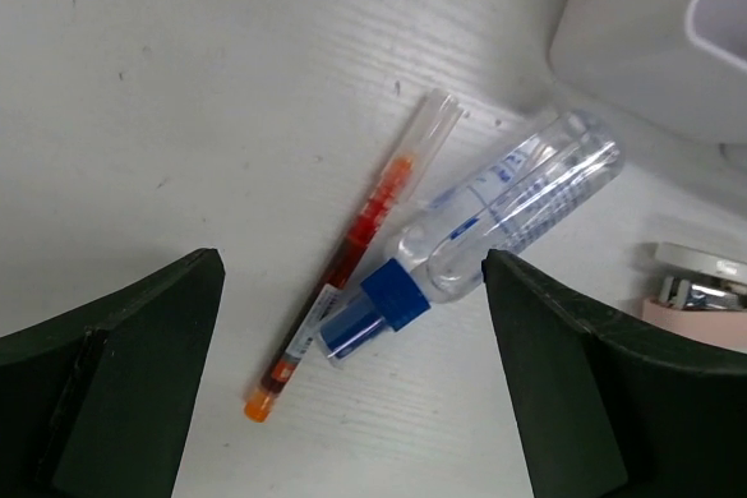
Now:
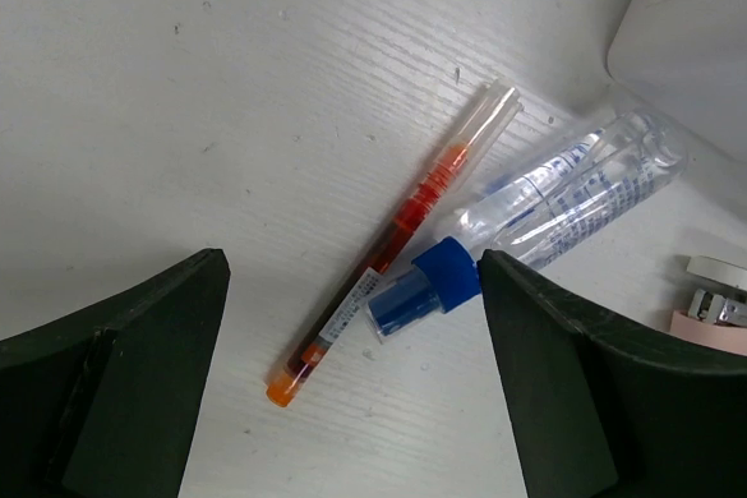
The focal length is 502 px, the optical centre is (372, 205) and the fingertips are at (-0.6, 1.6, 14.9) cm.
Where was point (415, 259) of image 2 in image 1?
[363, 281]
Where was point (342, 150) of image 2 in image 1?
[292, 172]
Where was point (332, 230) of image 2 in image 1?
[290, 248]
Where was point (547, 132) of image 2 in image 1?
[495, 135]
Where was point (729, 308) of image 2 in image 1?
[696, 293]
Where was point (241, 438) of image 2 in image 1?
[223, 452]
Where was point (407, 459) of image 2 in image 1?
[386, 461]
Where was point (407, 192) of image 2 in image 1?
[358, 207]
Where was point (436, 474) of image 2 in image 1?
[415, 474]
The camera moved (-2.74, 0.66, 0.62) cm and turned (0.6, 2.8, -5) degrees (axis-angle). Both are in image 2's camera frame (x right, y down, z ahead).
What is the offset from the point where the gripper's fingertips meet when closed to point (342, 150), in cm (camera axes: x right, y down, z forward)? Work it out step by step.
Same point in image 1: (292, 172)
Lens distortion: small
Corrected for the turn = (292, 172) rotated by (-0.6, -2.8, 5) degrees = (270, 169)
Parallax in x = 270 − 342 = -72 px
Pixels from centre = 270 − 372 = -102 px
Depth = (focal length × move right − pixels from centre × move ahead) / parallax = (502 × (-2.74) − (-102) × 0.62) / (-72) = (-1375.48 − (-63.24)) / (-72) = -1312.24 / (-72) = 18.2 cm
Right of the camera = (x − centre x) × depth / focal length = (342 − 372) × 18.2 / 502 = -1.1 cm
Down from the camera = (y − centre y) × depth / focal length = (150 − 205) × 18.2 / 502 = -2.0 cm
From the fingertips = (right, down, depth) − fingertips = (-1.1, -2.0, 18.2) − (-0.6, 1.6, 14.9) = (-0.5, -3.6, 3.3) cm
Between the fingers? no
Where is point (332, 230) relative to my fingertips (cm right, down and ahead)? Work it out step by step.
Same point in image 1: (290, 248)
Lens distortion: small
Corrected for the turn = (290, 248) rotated by (-0.6, -2.8, 5) degrees = (261, 245)
Parallax in x = 261 − 332 = -71 px
Pixels from centre = 261 − 372 = -111 px
Depth = (focal length × move right − pixels from centre × move ahead) / parallax = (502 × (-2.74) − (-111) × 0.62) / (-71) = (-1375.48 − (-68.82)) / (-71) = -1306.66 / (-71) = 18.4 cm
Right of the camera = (x − centre x) × depth / focal length = (332 − 372) × 18.4 / 502 = -1.5 cm
Down from the camera = (y − centre y) × depth / focal length = (230 − 205) × 18.4 / 502 = 0.9 cm
From the fingertips = (right, down, depth) − fingertips = (-1.5, 0.9, 18.4) − (-0.6, 1.6, 14.9) = (-0.9, -0.7, 3.5) cm
Between the fingers? no
